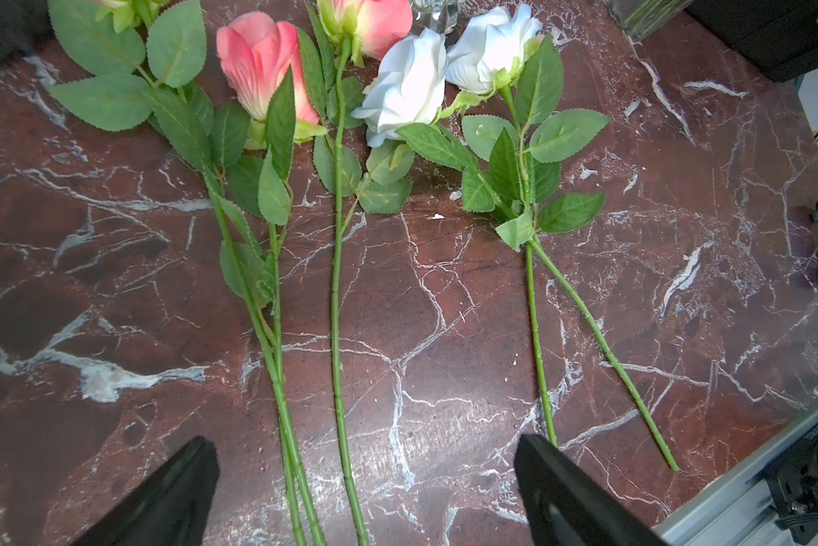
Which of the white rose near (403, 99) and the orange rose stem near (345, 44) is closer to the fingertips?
the white rose
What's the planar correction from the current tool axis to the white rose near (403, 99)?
right by 1.0 inches and up by 3.3 inches
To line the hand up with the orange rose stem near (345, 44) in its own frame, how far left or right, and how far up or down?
left by 0.6 inches and up by 4.7 inches
